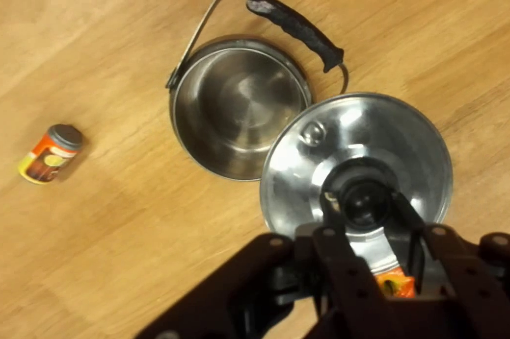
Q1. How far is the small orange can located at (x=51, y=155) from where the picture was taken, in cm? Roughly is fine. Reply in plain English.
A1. The range from the camera to the small orange can located at (x=51, y=155) is 31 cm.

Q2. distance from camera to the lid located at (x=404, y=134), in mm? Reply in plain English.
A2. The lid located at (x=404, y=134) appears at a camera distance of 173 mm.

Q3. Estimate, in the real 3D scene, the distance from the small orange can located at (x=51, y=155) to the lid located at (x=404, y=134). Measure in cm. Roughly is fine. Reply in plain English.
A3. The Euclidean distance from the small orange can located at (x=51, y=155) to the lid located at (x=404, y=134) measures 30 cm.

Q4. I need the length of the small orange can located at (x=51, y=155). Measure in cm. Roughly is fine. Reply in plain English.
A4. At full length, the small orange can located at (x=51, y=155) measures close to 6 cm.

